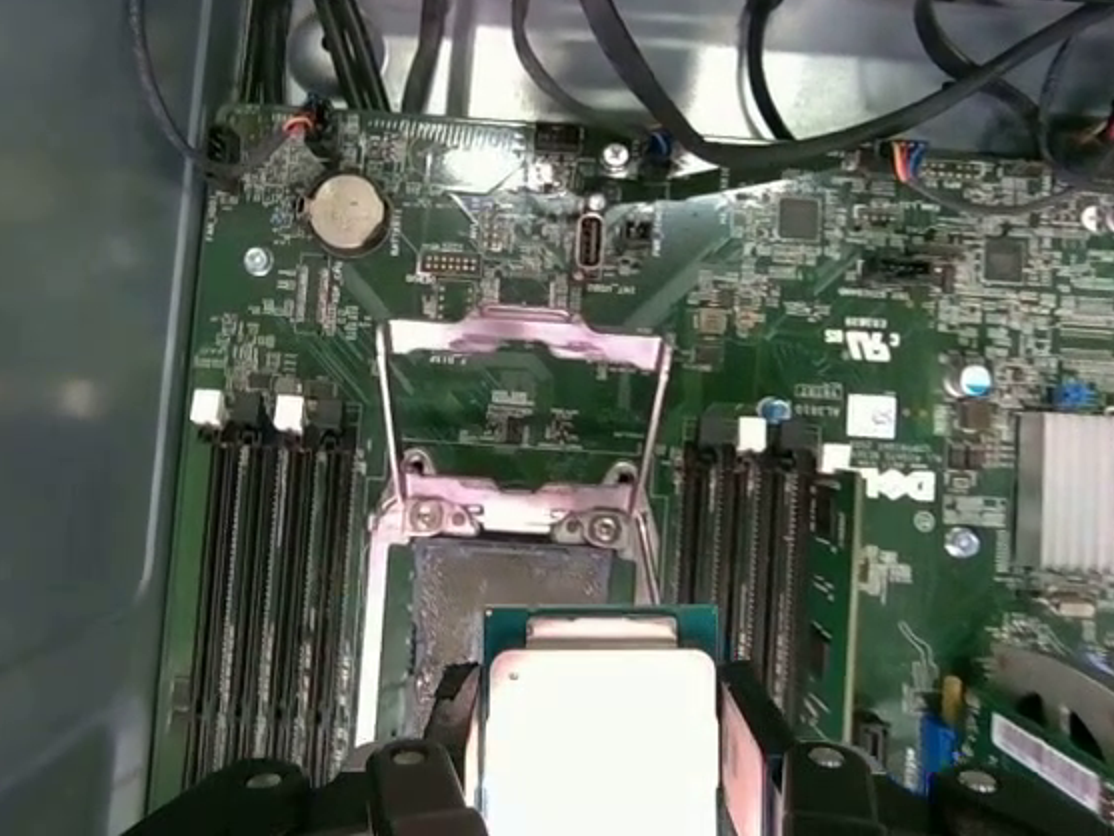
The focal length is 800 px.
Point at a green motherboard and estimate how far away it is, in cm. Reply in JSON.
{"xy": [813, 307], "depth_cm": 21.8}
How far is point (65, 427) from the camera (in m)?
0.162
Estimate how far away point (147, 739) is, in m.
0.206
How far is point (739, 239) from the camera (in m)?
0.219
